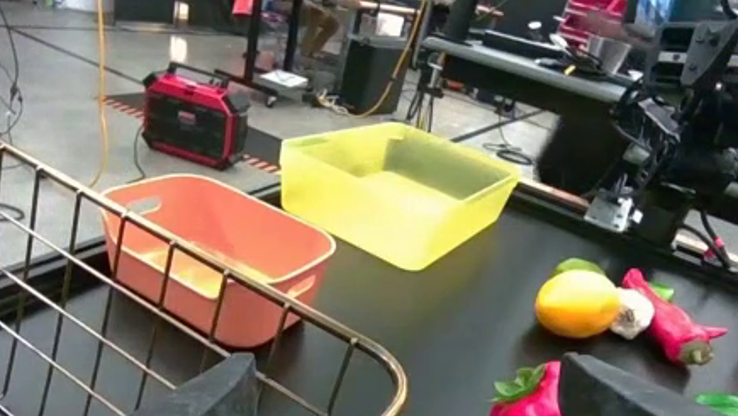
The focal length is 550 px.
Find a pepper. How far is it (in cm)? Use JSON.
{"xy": [682, 337], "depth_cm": 45.9}
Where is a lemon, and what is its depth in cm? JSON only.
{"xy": [577, 308], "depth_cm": 44.2}
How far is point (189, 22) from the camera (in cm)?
547.7
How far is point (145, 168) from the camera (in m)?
2.71
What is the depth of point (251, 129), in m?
3.57
